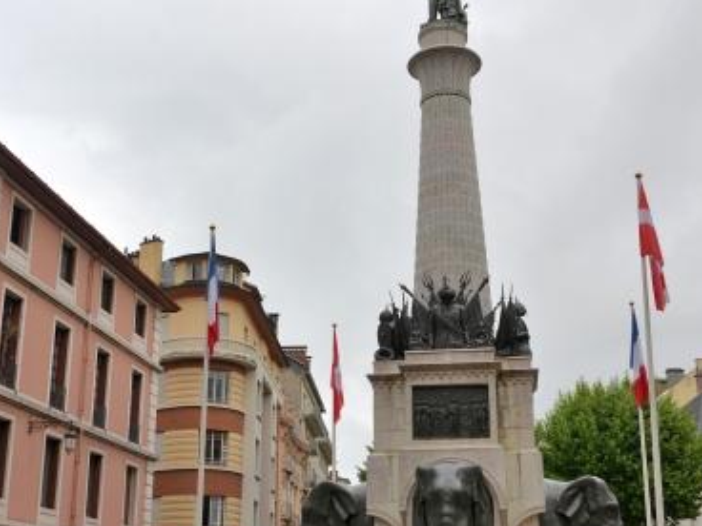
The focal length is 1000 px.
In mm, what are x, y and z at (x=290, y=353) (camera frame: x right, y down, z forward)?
(-4539, 6860, 75045)

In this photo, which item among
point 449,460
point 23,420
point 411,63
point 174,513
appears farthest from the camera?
point 174,513

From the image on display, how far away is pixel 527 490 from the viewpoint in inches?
687

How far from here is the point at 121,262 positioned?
117ft

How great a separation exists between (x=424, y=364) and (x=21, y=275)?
1525 centimetres

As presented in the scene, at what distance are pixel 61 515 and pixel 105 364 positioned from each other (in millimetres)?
5979

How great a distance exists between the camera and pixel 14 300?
28.7 meters

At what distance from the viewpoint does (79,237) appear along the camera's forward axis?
32.8 meters

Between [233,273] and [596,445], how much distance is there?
18636mm

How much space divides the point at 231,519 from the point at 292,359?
1016 inches

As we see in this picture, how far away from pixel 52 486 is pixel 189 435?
535 inches

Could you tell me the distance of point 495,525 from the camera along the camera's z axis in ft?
56.4

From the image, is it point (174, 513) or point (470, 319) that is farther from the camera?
point (174, 513)

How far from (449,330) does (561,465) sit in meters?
26.3

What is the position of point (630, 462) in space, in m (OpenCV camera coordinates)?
(11.70, 8.35, 41.24)

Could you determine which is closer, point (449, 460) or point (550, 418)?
point (449, 460)

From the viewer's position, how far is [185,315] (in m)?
45.8

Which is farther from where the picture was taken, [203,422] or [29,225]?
[29,225]

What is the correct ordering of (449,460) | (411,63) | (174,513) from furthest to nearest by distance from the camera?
1. (174,513)
2. (411,63)
3. (449,460)

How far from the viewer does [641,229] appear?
1769cm

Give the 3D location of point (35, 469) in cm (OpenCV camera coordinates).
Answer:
(-921, 604, 2888)

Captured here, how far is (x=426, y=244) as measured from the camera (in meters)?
21.1

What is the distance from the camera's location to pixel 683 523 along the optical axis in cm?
7146
